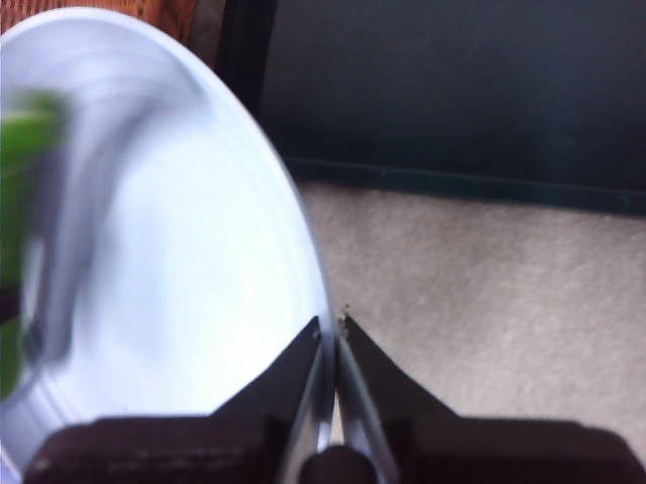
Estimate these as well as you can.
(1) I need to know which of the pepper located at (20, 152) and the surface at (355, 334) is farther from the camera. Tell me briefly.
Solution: The pepper located at (20, 152).
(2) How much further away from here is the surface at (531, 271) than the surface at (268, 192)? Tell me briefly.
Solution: About 6.8 centimeters further away.
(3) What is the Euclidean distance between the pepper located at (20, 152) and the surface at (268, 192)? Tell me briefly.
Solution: Somewhere around 10.3 centimeters.
